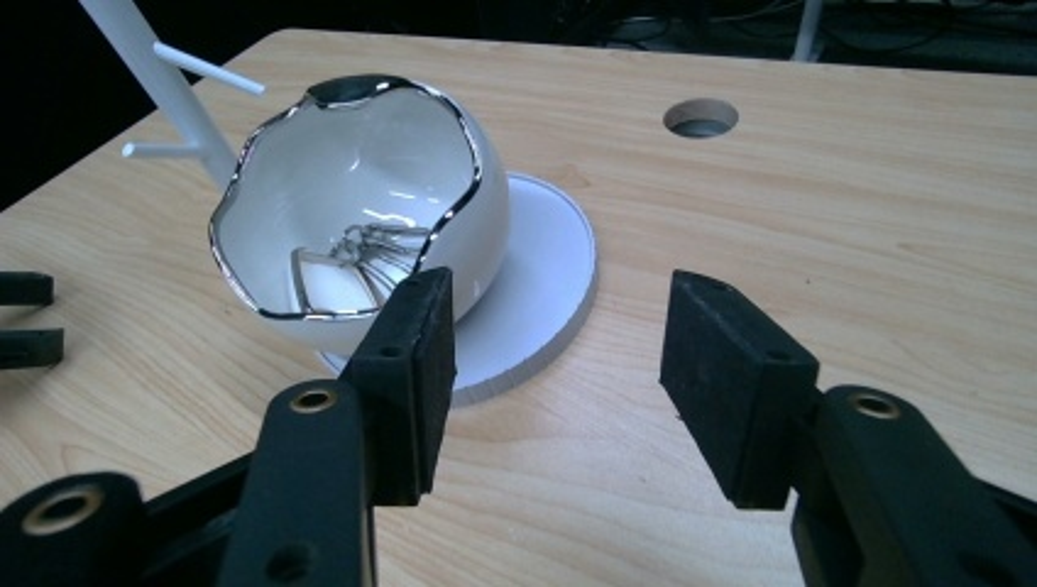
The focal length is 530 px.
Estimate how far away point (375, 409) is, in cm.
7.5
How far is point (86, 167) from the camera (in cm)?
50.3
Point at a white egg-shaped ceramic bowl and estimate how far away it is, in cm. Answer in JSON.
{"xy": [365, 201], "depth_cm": 29.6}
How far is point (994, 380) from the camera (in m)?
0.216
